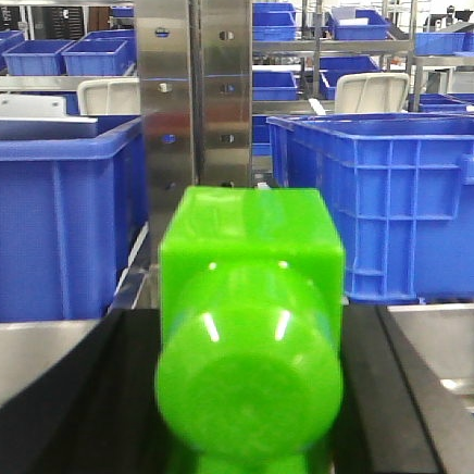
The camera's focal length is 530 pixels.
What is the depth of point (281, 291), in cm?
8.2
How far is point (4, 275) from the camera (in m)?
0.452
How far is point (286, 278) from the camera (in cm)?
8.6
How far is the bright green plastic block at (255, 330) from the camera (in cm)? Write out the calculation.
Real size ≈ 2.9 cm
Endpoints: (161, 330), (341, 331)
Size in the image = sqrt((341 - 161)^2 + (331 - 330)^2) = 180 px
Distance from the camera = focal length * real size / size in the image = 530 * 2.9 / 180 = 8.5 cm
